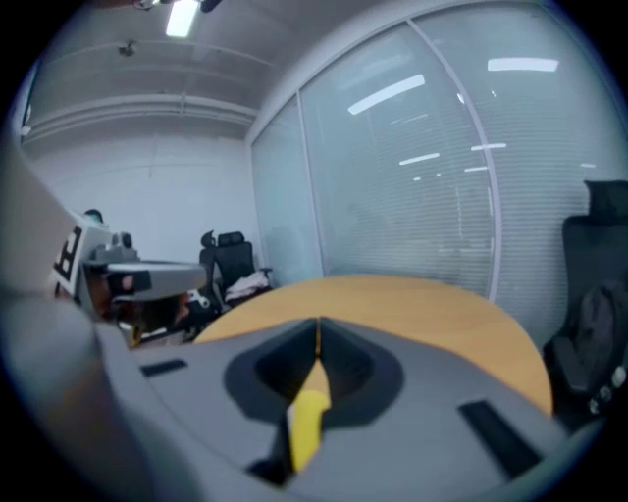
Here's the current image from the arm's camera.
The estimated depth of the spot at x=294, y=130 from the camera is 1111mm.
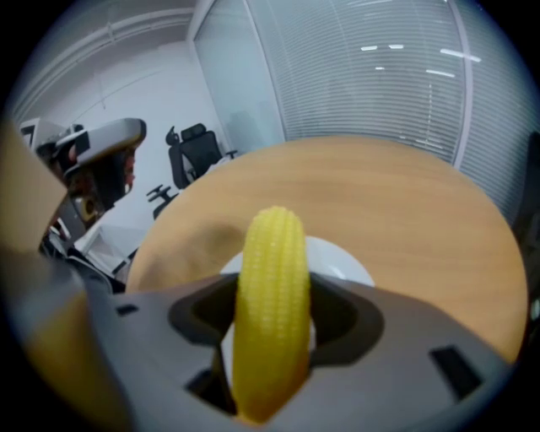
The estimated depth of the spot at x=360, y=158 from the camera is 309mm.
